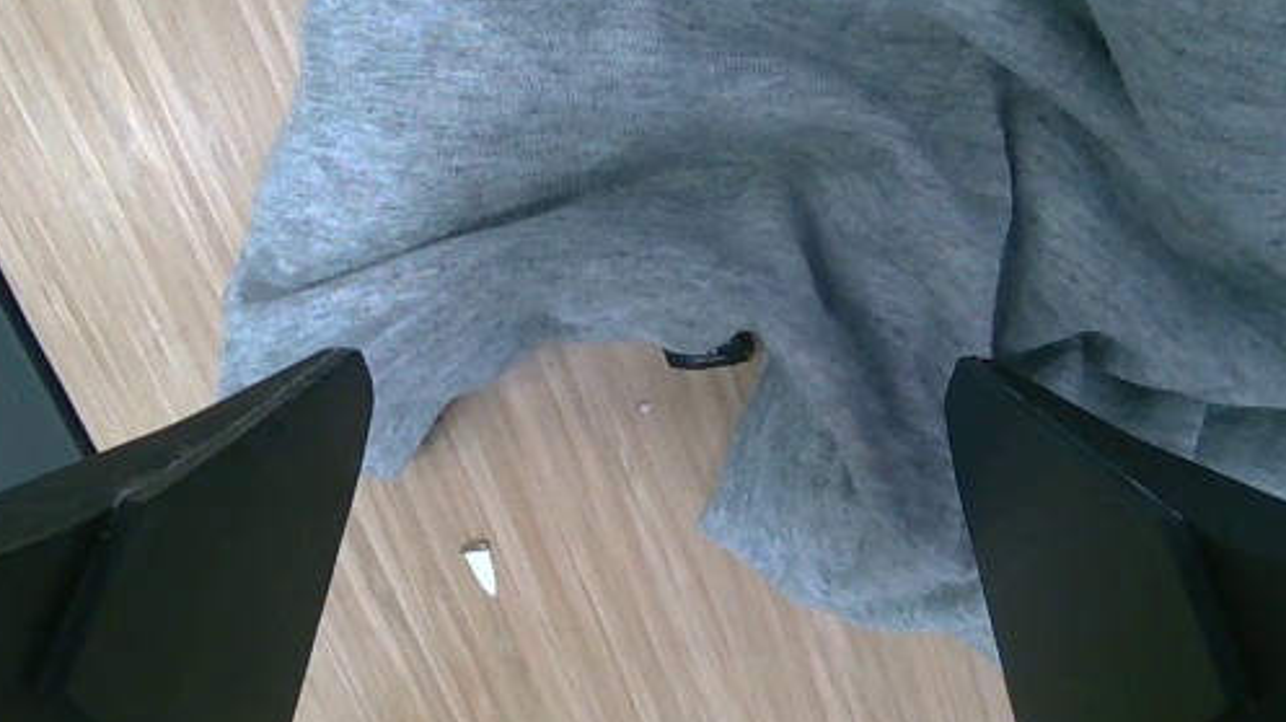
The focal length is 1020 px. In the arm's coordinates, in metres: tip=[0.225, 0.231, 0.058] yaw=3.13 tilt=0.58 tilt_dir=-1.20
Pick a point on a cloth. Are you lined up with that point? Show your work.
Cloth: pixel (899, 6)
Where the gripper would land: (680, 329)
Gap right in the image ≈ 0.031 m
Gap up in the image ≈ 0.051 m
Image right, in the arm's axes = (cos(yaw), sin(yaw)) = (cos(3.13), sin(3.13)) = (-1.000, 0.012)
Image up, in the arm's axes = (-sin(yaw), cos(yaw)) = (-0.012, -1.000)
Move = gap right × image right + gap up × image up = 0.031 × (-1.000, 0.012) + 0.051 × (-0.012, -1.000) = (-0.032, -0.051) m
Target = tip + move = (0.225, 0.231) + (-0.032, -0.051) = (0.193, 0.180) m
Length of the move = √((-0.032)² + (-0.051)²) = 0.060 m
Lined up (within 0.02 m)? 0.060 ≥ 0.02, so no
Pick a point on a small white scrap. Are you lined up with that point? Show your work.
Small white scrap: pixel (477, 555)
Where the gripper would land: (680, 329)
Gap right in the image ≈ -0.054 m
Gap up in the image ≈ -0.076 m
Image right, in the arm's axes = (cos(yaw), sin(yaw)) = (cos(3.13), sin(3.13)) = (-1.000, 0.012)
Image up, in the arm's axes = (-sin(yaw), cos(yaw)) = (-0.012, -1.000)
Move = gap right × image right + gap up × image up = -0.054 × (-1.000, 0.012) + (-0.076) × (-0.012, -1.000) = (0.055, 0.075) m
Target = tip + move = (0.225, 0.231) + (0.055, 0.075) = (0.280, 0.306) m
Length of the move = √(0.055² + 0.075²) = 0.093 m
Lined up (within 0.02 m)? 0.093 ≥ 0.02, so no
